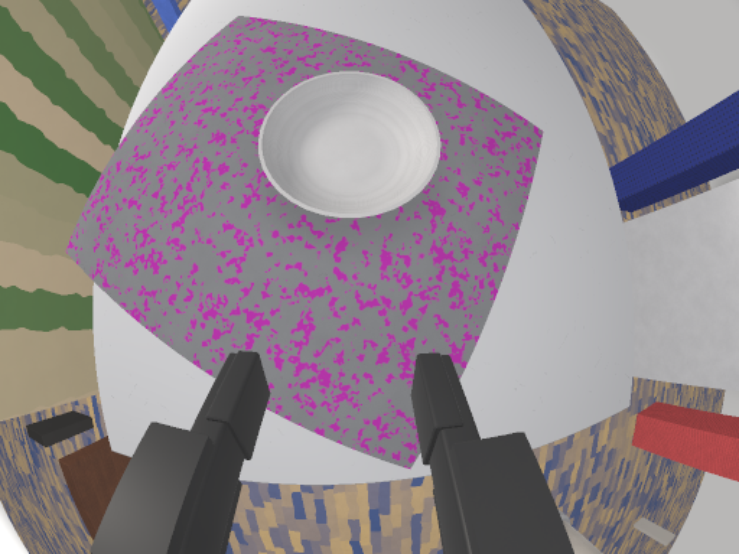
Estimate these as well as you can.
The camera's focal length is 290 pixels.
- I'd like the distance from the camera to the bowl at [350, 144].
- 23.2 centimeters
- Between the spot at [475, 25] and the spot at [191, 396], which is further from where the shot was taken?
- the spot at [475, 25]
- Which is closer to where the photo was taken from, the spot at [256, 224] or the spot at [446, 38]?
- the spot at [256, 224]
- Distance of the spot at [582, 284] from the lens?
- 24.3 centimeters
